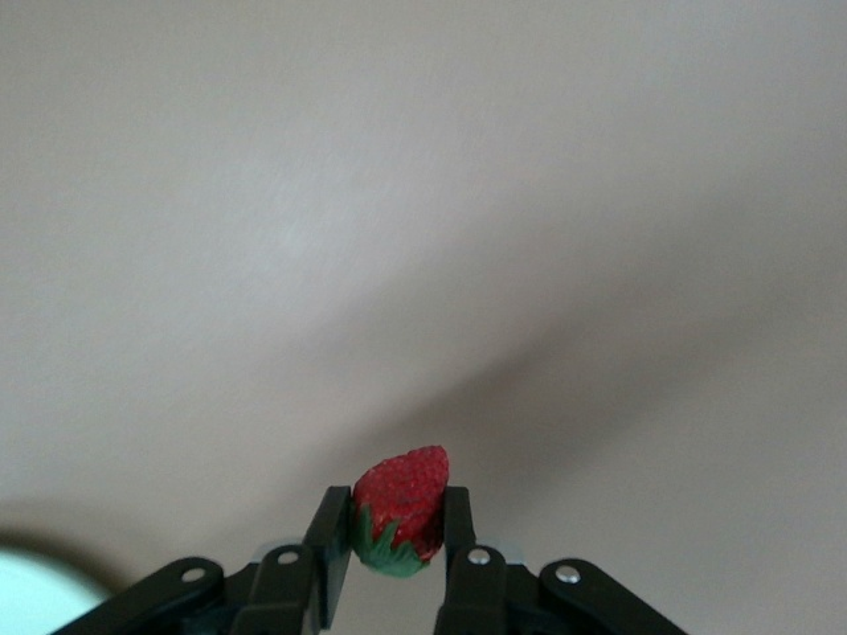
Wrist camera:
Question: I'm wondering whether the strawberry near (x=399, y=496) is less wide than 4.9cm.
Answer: yes

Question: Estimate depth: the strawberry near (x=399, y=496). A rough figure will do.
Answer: 0.14m

